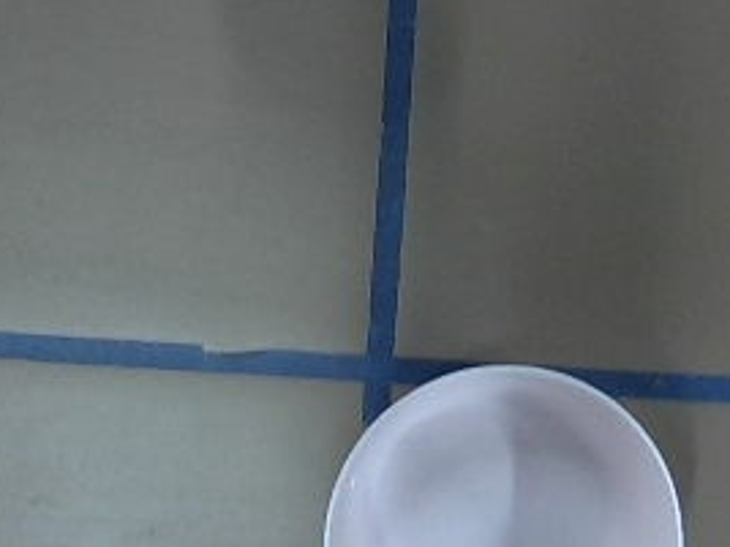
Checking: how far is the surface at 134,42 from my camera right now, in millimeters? 452
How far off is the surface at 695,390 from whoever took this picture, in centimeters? 46
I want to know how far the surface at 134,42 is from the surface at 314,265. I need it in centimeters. 10
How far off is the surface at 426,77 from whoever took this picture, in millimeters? 452
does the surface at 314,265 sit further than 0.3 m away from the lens Yes.
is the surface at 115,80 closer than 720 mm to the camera Yes.
